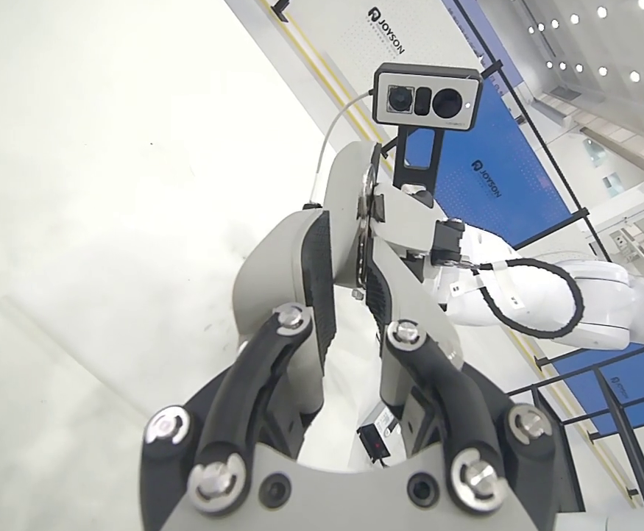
<question>Identify whichever of the point at (489, 474) and the point at (614, 160) lies farther from the camera.</question>
<answer>The point at (614, 160)</answer>
<question>How far into the scene is the point at (356, 378), counting from the camera (feet)?</question>
<answer>1.3 ft</answer>
<question>What's the depth of the point at (411, 17) in this frame (feet)?</question>
<answer>7.7 ft</answer>
<question>Please give distance of the point at (156, 242) from the point at (594, 4). Answer in feet.</question>
<answer>26.2 ft</answer>
<question>So how far is the point at (489, 474) from the point at (585, 77) (feet)?</question>
<answer>27.9 ft</answer>
<question>How long would a straight line from the point at (356, 378) to the point at (411, 17) be (feet)?</question>
<answer>9.2 ft</answer>
<question>I need to know: is the point at (585, 77) nearer the camera than the point at (594, 4) is? (Y/N)</question>
<answer>N</answer>
